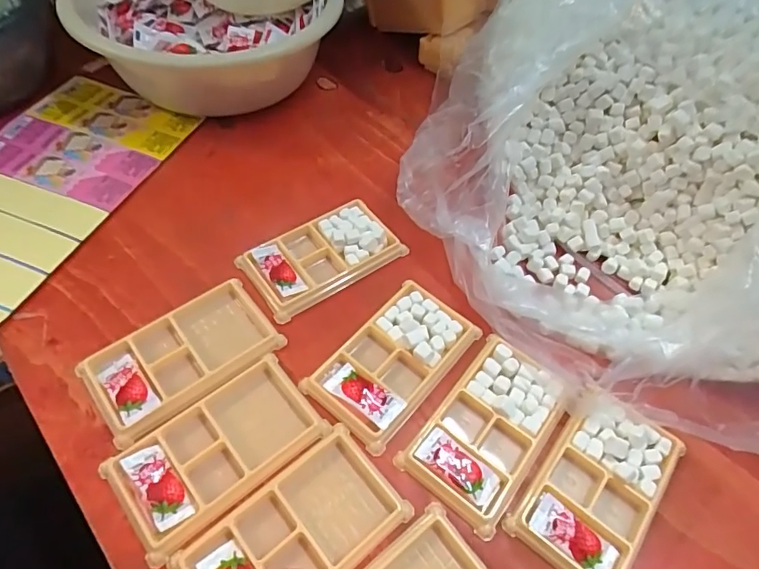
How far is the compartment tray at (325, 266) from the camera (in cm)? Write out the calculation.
Edges: (258, 291), (381, 221)
Physical size ≈ 12.8 cm
Apparent size = √((381 - 258)² + (291 - 221)²) = 142 px
Focal length ≈ 500 px
Depth = focal length × physical size / apparent size = 500 × 12.8 / 142 = 45.1 cm
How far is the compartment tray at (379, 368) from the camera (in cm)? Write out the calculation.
Edges: (445, 304), (339, 421)
Physical size ≈ 12.4 cm
Apparent size = √((445 - 339)² + (421 - 304)²) = 158 px
Depth = focal length × physical size / apparent size = 500 × 12.4 / 158 = 39.2 cm
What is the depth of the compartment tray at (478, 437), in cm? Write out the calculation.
Edges: (539, 368), (438, 499)
Physical size ≈ 12.2 cm
Apparent size = √((539 - 438)² + (499 - 368)²) = 165 px
Depth = focal length × physical size / apparent size = 500 × 12.2 / 165 = 37.0 cm
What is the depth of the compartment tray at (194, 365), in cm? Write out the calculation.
Edges: (98, 410), (258, 306)
Physical size ≈ 14.7 cm
Apparent size = √((258 - 98)² + (410 - 306)²) = 191 px
Depth = focal length × physical size / apparent size = 500 × 14.7 / 191 = 38.5 cm
